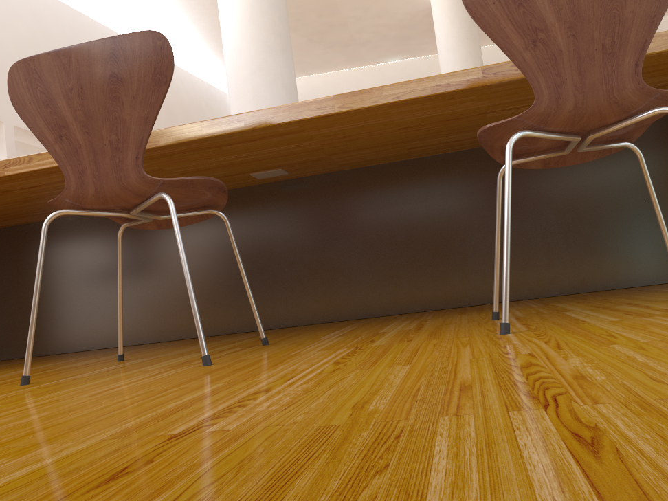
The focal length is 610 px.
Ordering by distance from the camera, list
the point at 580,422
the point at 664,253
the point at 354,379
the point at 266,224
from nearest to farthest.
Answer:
the point at 580,422 < the point at 354,379 < the point at 664,253 < the point at 266,224

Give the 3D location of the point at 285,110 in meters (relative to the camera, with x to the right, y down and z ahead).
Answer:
(-0.13, -0.36, 1.57)

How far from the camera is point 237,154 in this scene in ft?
6.05

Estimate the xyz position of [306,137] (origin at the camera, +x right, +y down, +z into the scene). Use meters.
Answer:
(-0.08, -0.32, 1.74)

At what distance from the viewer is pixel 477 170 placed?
218cm

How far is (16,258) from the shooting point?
8.40ft

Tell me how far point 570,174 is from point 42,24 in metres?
4.03

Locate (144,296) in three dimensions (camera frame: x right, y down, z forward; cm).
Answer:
(-76, 18, 243)

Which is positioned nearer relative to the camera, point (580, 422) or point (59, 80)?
point (580, 422)

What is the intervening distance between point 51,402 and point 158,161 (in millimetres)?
1025

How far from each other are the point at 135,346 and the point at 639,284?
1848 millimetres

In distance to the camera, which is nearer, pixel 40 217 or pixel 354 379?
pixel 354 379

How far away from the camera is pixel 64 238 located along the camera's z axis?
2.52 metres

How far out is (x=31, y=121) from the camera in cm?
131

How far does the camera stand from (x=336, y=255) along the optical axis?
227 centimetres

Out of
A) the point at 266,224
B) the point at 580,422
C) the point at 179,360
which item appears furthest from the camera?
the point at 266,224

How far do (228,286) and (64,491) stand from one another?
1963mm

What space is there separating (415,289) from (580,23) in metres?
1.26

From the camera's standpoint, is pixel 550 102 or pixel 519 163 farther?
pixel 519 163

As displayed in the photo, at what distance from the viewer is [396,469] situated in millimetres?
366

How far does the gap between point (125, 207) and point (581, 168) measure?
1.53 metres

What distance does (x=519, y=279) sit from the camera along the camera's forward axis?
2.13m

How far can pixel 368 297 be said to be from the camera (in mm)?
2242
